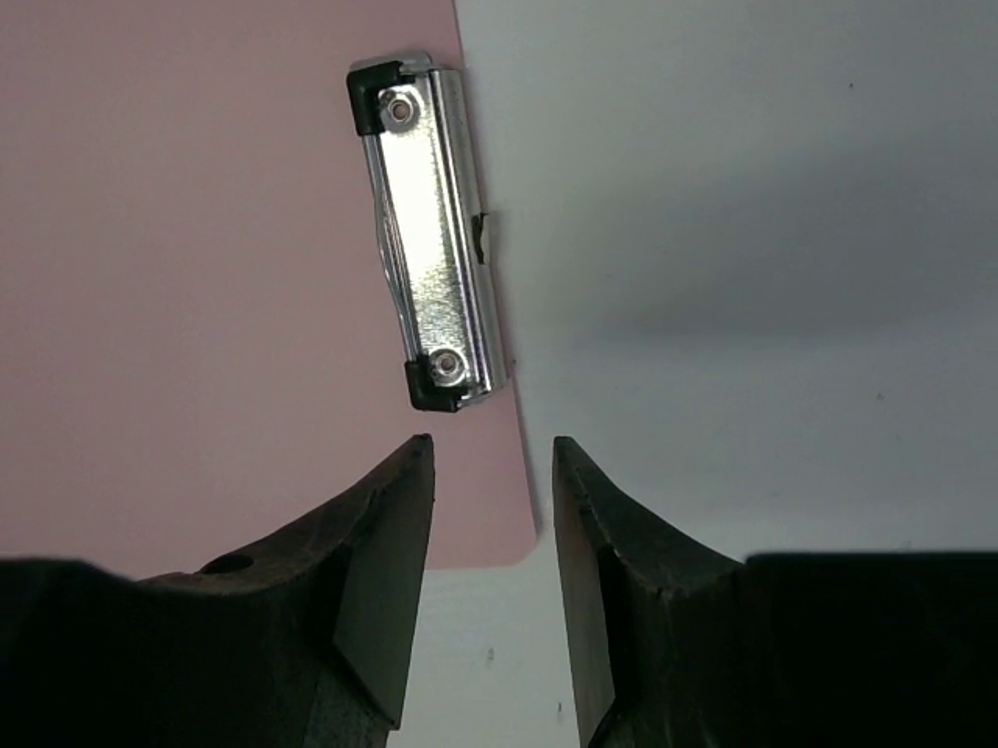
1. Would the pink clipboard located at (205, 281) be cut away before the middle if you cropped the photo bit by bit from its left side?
Yes
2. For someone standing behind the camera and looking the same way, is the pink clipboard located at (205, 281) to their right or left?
Left
